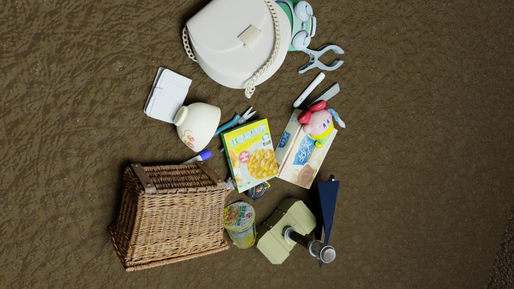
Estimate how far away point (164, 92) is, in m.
0.82
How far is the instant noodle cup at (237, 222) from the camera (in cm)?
104.2
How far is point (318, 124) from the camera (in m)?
0.99
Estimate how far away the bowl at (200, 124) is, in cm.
85.0
